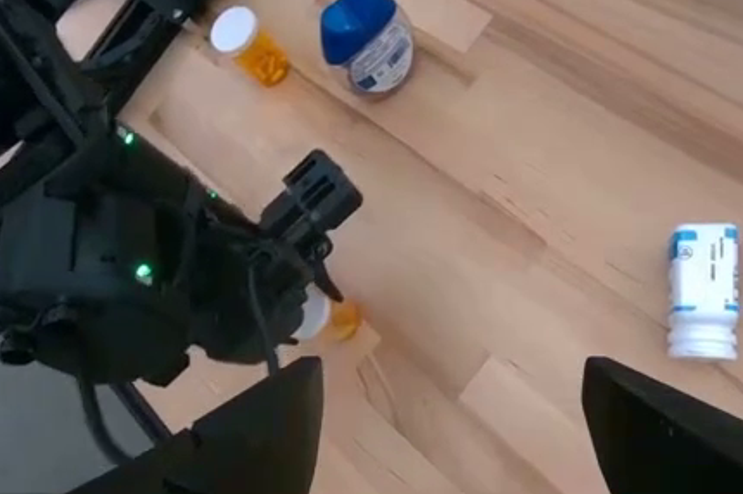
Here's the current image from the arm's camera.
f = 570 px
<question>what depth is the white bottle at (x=705, y=311) at
Answer in centimeters.</question>
<answer>34 centimeters</answer>
<question>how far is the blue-topped bottle at (x=363, y=21) away from the gripper tips
Answer in centimeters.</question>
<answer>38 centimeters</answer>
<question>Do we move right or left to line up with the white bottle at (x=705, y=311)?</question>
<answer>right</answer>
